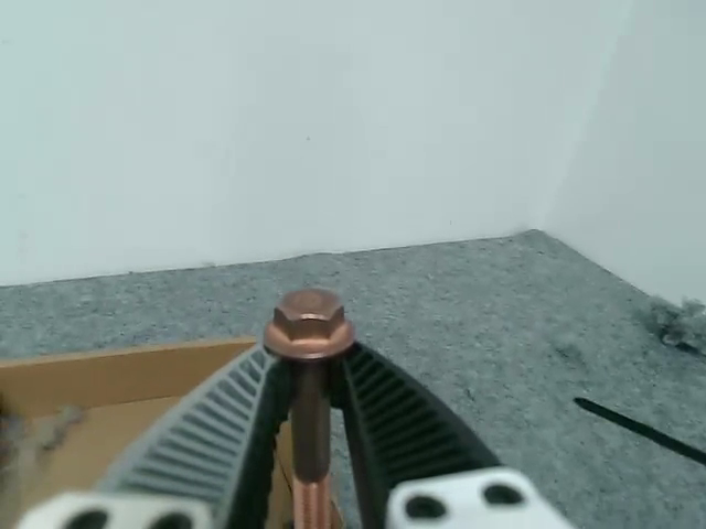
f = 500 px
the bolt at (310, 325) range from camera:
11.3cm
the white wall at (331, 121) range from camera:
45.7cm
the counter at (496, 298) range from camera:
46.1cm
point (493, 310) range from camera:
44.6cm
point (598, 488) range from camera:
29.8cm
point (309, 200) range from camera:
49.0cm
